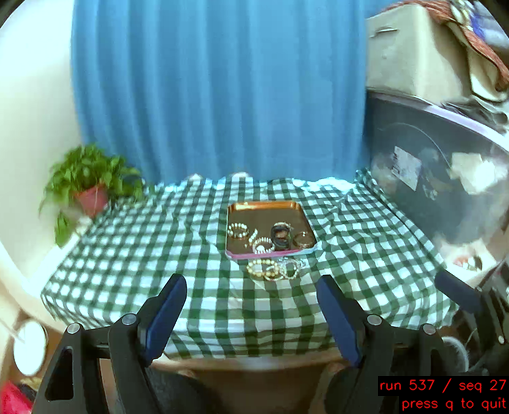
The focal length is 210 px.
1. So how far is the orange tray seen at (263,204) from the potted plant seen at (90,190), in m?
0.66 m.
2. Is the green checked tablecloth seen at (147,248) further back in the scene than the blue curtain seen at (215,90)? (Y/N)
N.
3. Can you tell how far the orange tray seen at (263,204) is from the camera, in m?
0.74 m.
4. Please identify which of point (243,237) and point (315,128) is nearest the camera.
Point (243,237).
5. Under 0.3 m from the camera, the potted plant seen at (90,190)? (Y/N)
N.
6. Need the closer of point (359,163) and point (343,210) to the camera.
Point (343,210).
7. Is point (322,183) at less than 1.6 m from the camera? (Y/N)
Y.
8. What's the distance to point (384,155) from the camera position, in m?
0.71 m.
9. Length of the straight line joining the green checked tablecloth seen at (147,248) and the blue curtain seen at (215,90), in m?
0.60 m.
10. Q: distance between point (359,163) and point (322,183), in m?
0.21 m.
